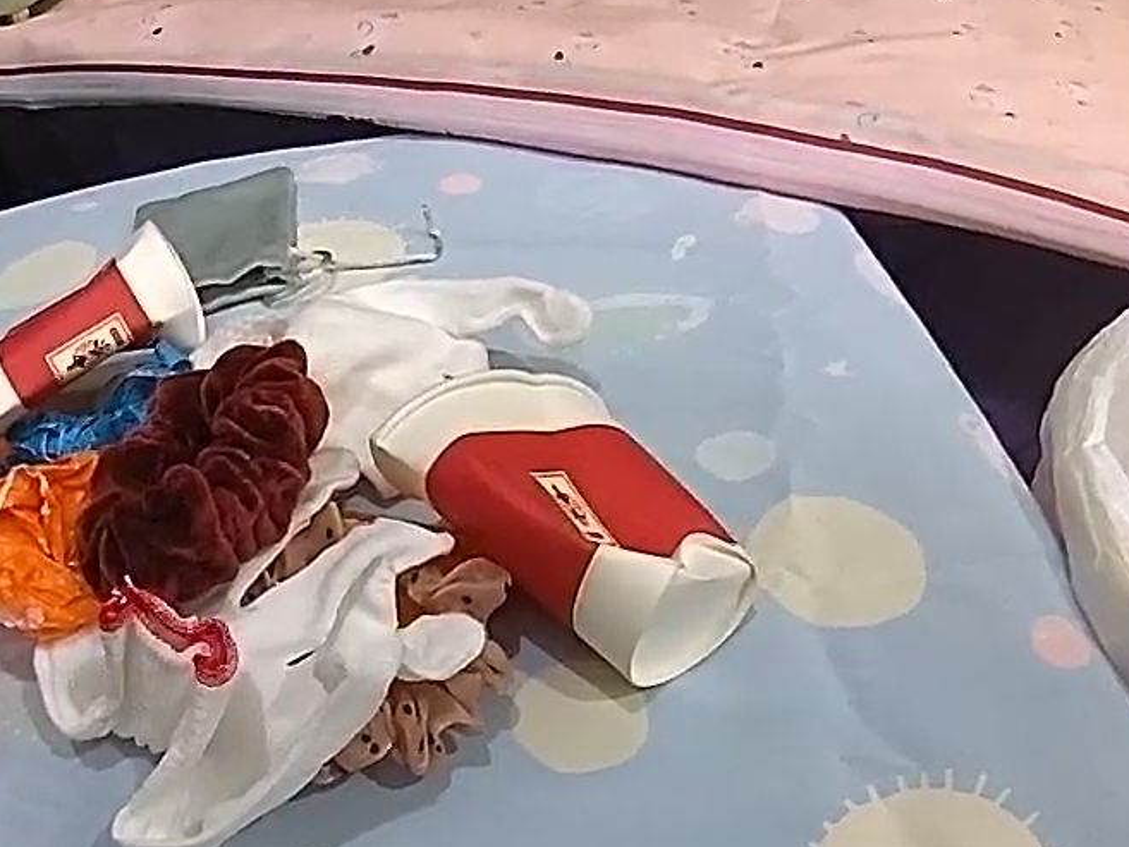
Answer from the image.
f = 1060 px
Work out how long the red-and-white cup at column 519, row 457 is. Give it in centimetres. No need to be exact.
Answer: It comes to about 10 centimetres.
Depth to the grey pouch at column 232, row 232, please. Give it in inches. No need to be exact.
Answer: That's 17 inches.
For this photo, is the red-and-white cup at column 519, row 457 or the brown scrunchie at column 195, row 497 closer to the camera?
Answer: It looks like the brown scrunchie is nearer.
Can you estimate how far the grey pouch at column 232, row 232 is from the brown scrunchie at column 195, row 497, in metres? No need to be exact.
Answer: approx 0.24 metres
